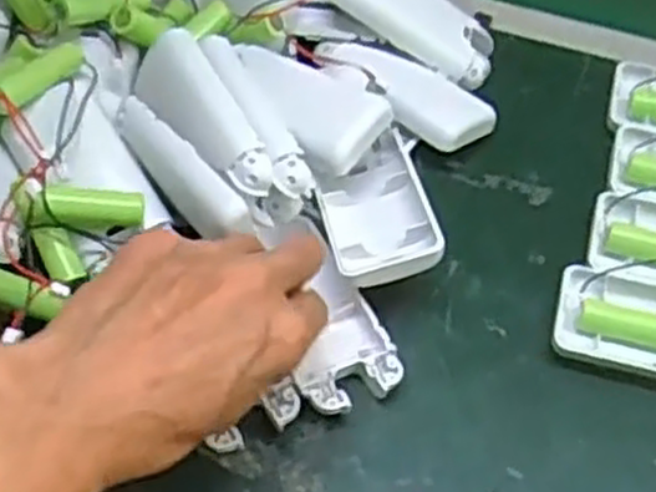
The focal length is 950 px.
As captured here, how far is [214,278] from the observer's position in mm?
317

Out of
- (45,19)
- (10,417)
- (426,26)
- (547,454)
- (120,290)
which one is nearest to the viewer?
(10,417)

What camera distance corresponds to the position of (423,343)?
16.35 inches

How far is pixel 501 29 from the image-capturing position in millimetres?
531

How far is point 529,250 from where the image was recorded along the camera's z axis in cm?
44.6

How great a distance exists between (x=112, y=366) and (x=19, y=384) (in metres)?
0.029

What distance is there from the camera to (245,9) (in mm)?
460

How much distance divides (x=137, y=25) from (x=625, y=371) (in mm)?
264

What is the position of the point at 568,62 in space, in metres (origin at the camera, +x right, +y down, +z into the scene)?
(0.126, -0.096, 0.510)

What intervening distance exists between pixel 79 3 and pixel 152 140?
75mm

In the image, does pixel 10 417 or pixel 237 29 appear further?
pixel 237 29

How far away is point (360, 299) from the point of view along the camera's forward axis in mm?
411

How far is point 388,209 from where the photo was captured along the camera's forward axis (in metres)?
0.427

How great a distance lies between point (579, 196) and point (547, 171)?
2.4 cm

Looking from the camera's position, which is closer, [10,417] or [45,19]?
[10,417]

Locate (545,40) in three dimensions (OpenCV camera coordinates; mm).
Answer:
(118, -111, 524)

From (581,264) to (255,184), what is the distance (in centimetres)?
15.1

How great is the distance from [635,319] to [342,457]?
0.459 feet

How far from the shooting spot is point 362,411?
0.394 meters

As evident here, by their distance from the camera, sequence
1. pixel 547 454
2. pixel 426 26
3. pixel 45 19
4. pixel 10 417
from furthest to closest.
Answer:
pixel 426 26 → pixel 45 19 → pixel 547 454 → pixel 10 417

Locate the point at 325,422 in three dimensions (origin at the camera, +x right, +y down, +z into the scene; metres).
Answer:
(-0.001, 0.073, 0.390)

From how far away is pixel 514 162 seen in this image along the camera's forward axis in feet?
1.572

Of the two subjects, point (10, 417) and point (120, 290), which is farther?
point (120, 290)
